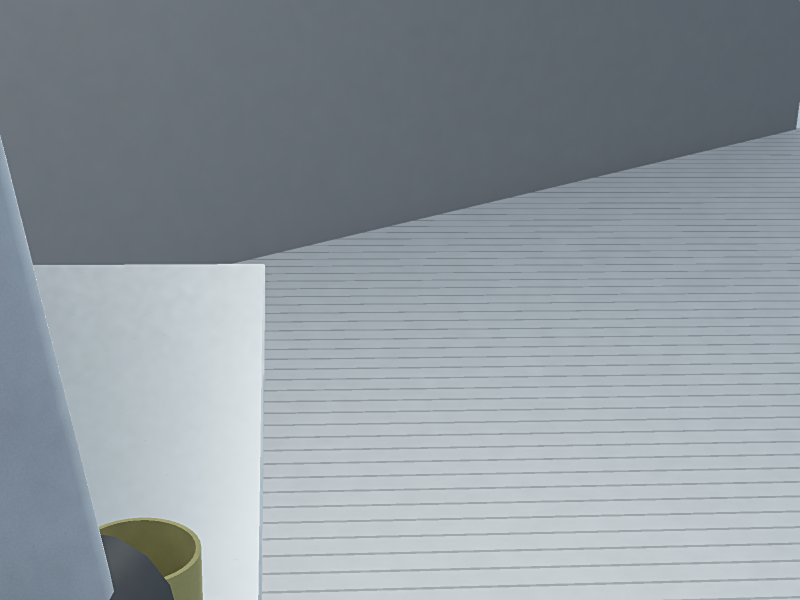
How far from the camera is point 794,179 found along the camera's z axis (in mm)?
4744

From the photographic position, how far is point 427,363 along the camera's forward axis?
3244 mm

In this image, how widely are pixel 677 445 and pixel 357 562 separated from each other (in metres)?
0.802

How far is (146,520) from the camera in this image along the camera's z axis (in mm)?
832

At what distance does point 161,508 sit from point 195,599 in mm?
223

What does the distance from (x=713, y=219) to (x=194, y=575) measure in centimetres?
370.2

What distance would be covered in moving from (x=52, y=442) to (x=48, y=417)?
1.1 centimetres

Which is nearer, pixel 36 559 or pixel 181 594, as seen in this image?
pixel 36 559

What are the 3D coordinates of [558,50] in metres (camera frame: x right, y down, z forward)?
(0.499, -0.785, 4.409)

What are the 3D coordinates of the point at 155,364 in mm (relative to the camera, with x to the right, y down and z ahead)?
(-218, 57, 1248)

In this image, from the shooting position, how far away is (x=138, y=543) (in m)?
0.837

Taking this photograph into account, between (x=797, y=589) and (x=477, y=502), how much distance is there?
601 millimetres

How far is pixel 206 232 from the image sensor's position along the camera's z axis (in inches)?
147.49

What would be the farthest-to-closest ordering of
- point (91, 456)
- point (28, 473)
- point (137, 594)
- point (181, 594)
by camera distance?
point (91, 456) → point (181, 594) → point (137, 594) → point (28, 473)

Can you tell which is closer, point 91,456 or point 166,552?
point 166,552

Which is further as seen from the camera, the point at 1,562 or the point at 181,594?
the point at 181,594

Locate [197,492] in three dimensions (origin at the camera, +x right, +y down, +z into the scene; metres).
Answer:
(-0.150, 0.142, 1.036)

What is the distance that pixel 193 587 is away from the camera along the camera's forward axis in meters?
0.794

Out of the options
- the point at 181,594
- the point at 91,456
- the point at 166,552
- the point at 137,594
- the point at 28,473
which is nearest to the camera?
the point at 28,473

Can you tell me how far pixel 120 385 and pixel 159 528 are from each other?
1.278ft

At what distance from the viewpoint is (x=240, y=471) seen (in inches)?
42.05

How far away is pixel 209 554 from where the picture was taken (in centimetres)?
95.8

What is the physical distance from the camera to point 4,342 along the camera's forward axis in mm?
537
